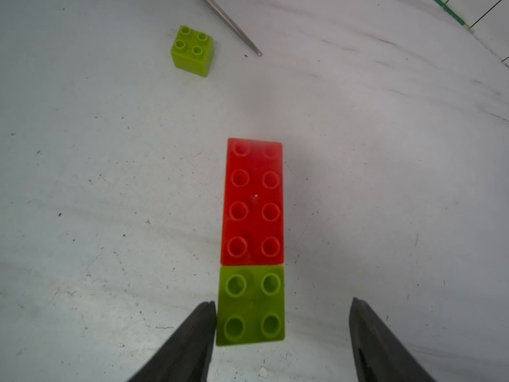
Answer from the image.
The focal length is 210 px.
Determine how far the end effector tips are from the square lime-green brick at (251,285). Answer in a sentence. I estimate 1.8 cm.
